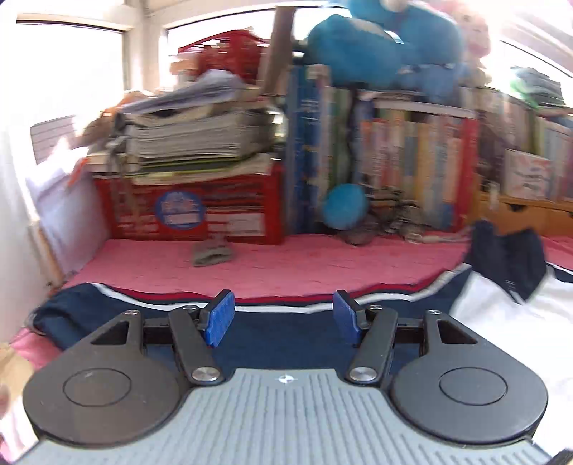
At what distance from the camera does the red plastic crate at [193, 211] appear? 43.8 centimetres
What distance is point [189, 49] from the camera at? 34.4 centimetres
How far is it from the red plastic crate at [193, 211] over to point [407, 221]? 37.4 centimetres
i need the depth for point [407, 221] 44.0 centimetres
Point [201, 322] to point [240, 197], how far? 33.9 centimetres
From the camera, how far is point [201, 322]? 9.5 centimetres
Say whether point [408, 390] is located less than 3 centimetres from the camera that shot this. nope
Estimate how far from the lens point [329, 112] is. 37.4 centimetres
